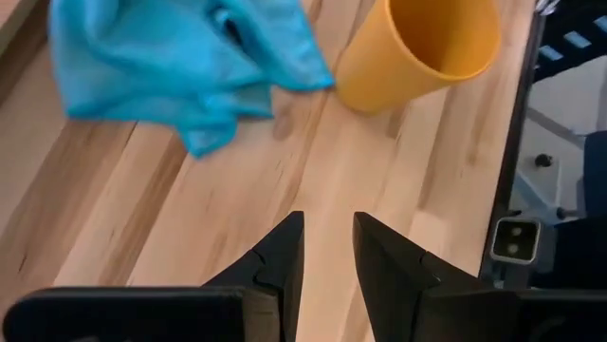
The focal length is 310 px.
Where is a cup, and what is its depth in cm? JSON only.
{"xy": [424, 44], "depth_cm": 27.4}
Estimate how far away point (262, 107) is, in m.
0.27
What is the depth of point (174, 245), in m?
0.24
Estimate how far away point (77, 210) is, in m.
0.23
